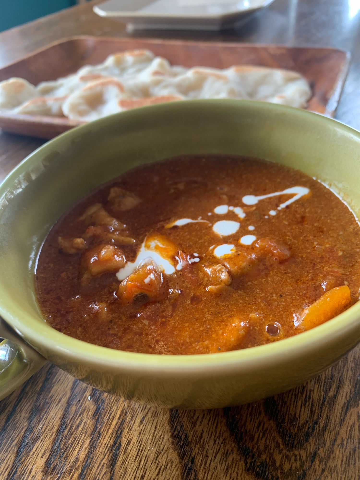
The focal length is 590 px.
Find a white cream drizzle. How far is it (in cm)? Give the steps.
Location: (287, 191)
Edge pixels: (243, 202), (309, 191)
Size in the image = √((309 - 243)² + (202 - 191)²) = 67 px
True size ≈ 2.5 cm
Distance = focal length × true size / size in the image = 590 × 2.5 / 67 = 22.0 cm
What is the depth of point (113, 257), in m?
0.199
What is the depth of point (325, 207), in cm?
21.1
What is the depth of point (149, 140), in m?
0.231
